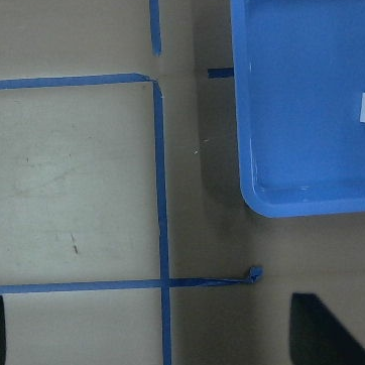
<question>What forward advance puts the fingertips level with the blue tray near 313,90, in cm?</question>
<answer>Still 36.6 centimeters.</answer>
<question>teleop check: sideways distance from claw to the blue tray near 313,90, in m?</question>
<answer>Looks like 0.206 meters to the right.</answer>
